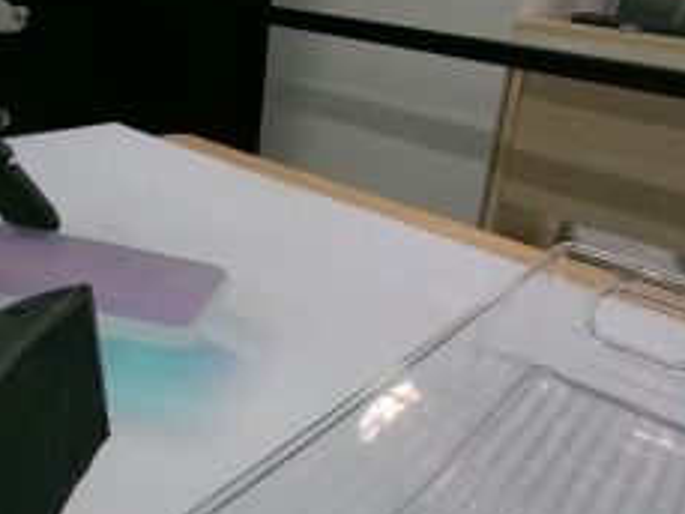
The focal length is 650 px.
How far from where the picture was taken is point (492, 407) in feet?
1.01

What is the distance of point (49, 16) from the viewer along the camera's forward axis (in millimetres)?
1425

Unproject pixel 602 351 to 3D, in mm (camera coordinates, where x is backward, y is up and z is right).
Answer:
(-327, -48, 132)

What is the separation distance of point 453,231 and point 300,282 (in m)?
0.21

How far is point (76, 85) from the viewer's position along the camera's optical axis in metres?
1.51

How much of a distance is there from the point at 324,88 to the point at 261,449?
5.313 feet

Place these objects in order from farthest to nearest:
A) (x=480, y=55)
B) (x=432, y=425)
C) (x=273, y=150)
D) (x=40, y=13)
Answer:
(x=273, y=150), (x=40, y=13), (x=480, y=55), (x=432, y=425)

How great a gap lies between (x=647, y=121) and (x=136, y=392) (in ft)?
4.35

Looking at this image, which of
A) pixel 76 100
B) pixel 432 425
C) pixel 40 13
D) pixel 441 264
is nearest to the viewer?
pixel 432 425

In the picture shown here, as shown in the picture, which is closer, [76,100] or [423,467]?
[423,467]

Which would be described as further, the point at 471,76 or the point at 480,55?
the point at 471,76

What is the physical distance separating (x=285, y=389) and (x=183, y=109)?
149.0 centimetres

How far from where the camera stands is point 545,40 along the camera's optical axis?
141.3 centimetres

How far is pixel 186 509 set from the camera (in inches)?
9.30

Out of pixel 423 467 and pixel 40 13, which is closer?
pixel 423 467

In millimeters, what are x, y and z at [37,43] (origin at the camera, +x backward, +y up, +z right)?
(-1424, 469, -668)

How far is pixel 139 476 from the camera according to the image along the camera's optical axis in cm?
24.8

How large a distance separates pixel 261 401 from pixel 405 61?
1.45 meters

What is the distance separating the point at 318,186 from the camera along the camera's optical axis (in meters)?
0.67

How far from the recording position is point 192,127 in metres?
1.68

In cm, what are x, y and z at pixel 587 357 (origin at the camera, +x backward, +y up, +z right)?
(-33.1, -5.1, 12.5)

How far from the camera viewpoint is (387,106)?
1694mm

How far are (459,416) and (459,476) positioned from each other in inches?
0.94
